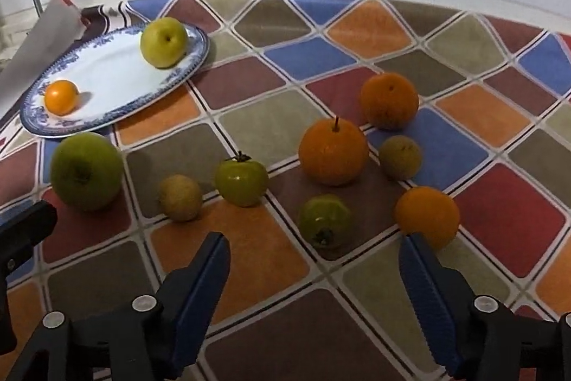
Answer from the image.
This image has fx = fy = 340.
Is it wrong to say that the green persimmon sits left of the orange at (x=425, y=215) from the camera's point of view?
no

A person facing the same way as the camera: which side of the green persimmon is the orange at (x=425, y=215) on for them, left or right?
right

